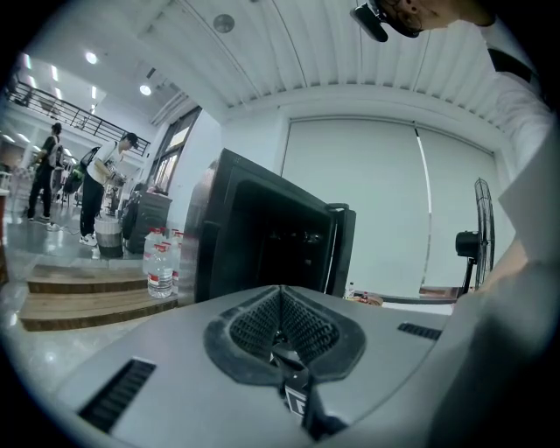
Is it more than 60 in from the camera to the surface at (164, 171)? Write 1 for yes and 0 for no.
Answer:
1
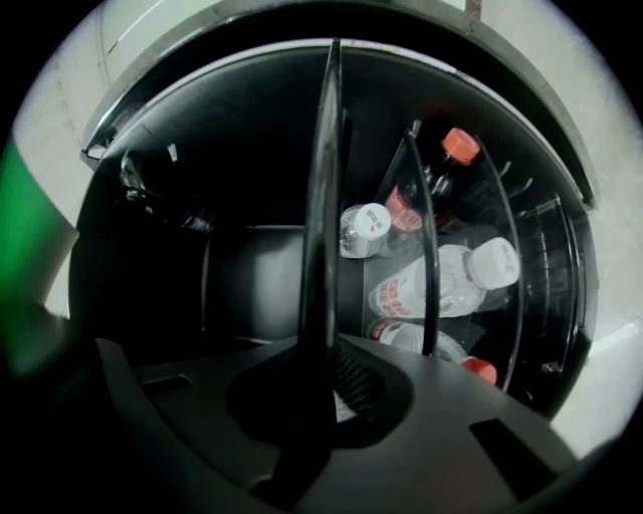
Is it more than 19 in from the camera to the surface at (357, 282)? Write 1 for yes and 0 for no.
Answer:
0
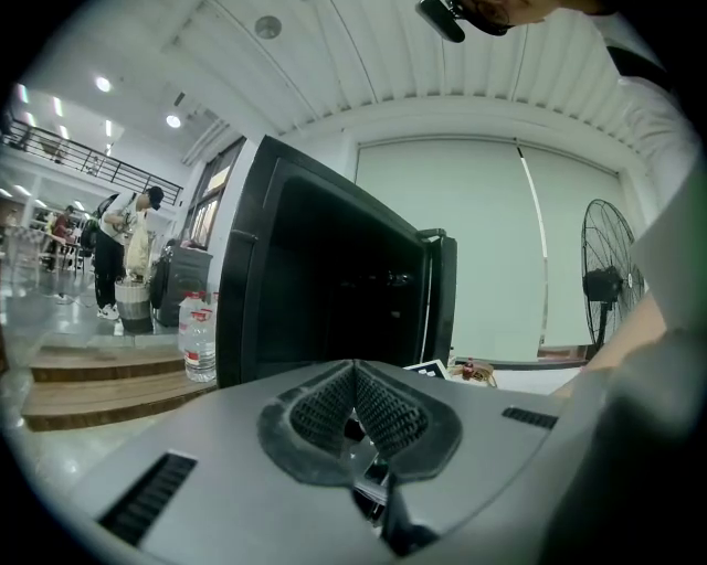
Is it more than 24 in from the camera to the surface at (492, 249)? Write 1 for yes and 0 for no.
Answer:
1
